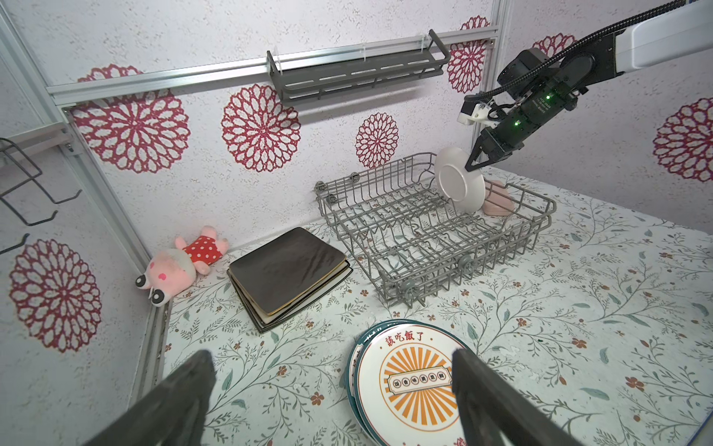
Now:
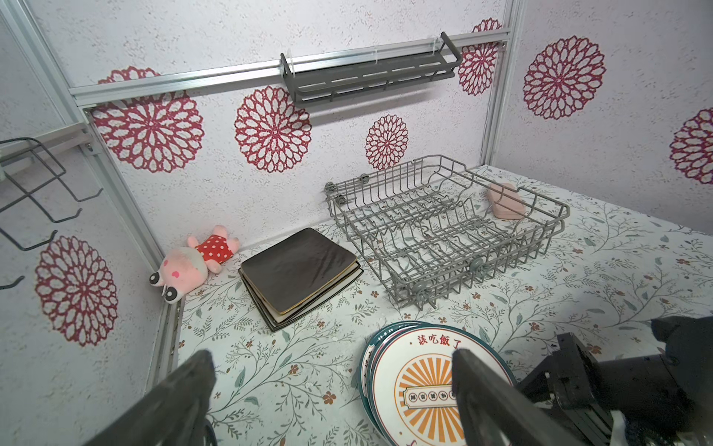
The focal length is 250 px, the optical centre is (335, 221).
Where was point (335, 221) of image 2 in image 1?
[326, 220]
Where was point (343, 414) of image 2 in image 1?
[331, 414]
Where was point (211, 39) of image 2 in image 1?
[194, 36]
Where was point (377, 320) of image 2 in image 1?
[367, 319]
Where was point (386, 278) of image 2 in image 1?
[375, 276]
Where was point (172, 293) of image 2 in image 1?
[158, 296]
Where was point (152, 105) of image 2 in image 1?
[135, 104]
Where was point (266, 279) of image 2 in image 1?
[255, 280]
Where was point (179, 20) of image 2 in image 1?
[162, 17]
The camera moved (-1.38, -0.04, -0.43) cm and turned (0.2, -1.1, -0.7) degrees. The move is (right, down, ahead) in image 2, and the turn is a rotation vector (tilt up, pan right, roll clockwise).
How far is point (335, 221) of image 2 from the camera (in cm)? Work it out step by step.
Match in image 1: (326, 220)
Lens distortion: small
With the camera's turn undone = (326, 220) rotated by (-0.2, 1.1, 0.7) degrees = (331, 221)
Parallax in x = 331 - 335 = -4 px, too small to triangulate
Depth ~ 78.7 cm
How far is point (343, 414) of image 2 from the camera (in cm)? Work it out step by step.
Match in image 1: (331, 414)
Lens distortion: small, but non-square pixels can throw off triangulation
Depth ~ 36.2 cm
